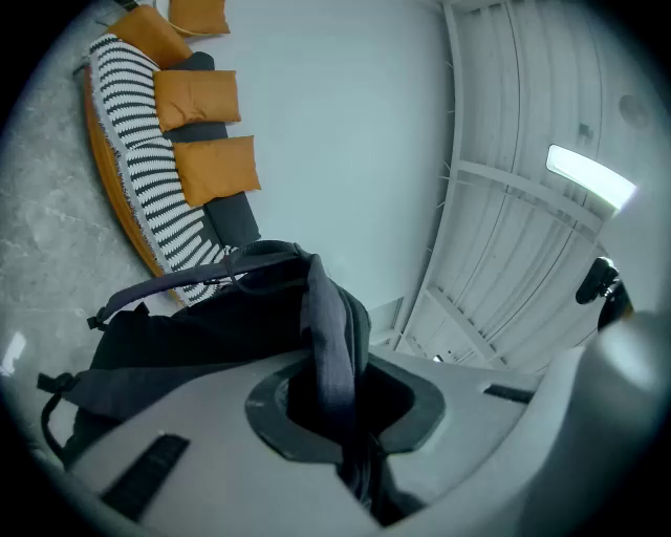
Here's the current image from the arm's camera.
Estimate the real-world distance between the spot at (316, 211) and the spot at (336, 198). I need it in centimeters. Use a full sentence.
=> The distance of the spot at (316, 211) from the spot at (336, 198) is about 21.8 centimeters.
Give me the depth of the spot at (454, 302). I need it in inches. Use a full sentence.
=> The camera is separated from the spot at (454, 302) by 85.4 inches.
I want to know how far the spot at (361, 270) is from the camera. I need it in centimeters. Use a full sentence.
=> The distance between the lens and the spot at (361, 270) is 202.9 centimeters.
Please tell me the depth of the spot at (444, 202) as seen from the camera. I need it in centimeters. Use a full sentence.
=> The spot at (444, 202) sits 180.2 centimeters from the camera.
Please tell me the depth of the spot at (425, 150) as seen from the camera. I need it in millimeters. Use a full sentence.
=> From the viewpoint of this photo, the spot at (425, 150) is 1326 millimeters away.
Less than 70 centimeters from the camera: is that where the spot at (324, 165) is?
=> no
